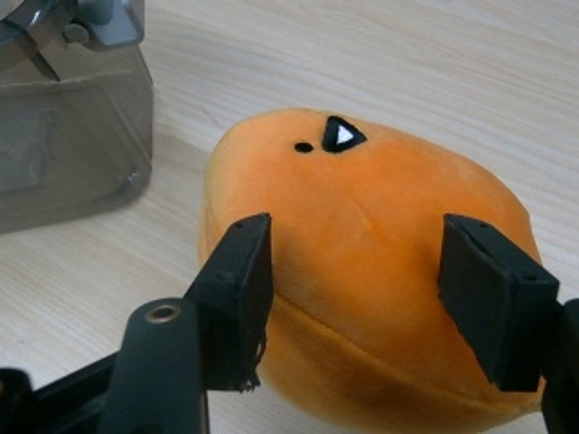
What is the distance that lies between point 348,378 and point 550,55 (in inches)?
12.07

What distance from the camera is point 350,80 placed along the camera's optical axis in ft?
0.94

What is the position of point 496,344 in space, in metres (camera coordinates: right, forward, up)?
(0.040, 0.072, -0.024)

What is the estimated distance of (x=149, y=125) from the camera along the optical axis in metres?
0.28

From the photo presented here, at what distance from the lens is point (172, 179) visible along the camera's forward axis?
26.0 cm

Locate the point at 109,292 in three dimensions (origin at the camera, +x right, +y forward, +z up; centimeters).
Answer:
(-10.0, 22.9, -4.2)

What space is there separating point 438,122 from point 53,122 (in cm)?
22.2

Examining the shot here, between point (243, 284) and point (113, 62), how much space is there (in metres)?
0.17

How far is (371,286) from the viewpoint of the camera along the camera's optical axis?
0.10 metres

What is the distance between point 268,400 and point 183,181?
14.2 centimetres

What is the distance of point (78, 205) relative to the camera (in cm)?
23.9

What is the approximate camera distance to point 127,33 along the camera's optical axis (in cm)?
16.6

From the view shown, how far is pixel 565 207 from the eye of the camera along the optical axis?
22.4 centimetres

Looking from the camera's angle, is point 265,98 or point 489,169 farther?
point 265,98

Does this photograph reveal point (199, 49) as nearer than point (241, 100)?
No

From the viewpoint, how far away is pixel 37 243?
0.815ft

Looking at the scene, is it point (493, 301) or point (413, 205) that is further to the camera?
point (413, 205)
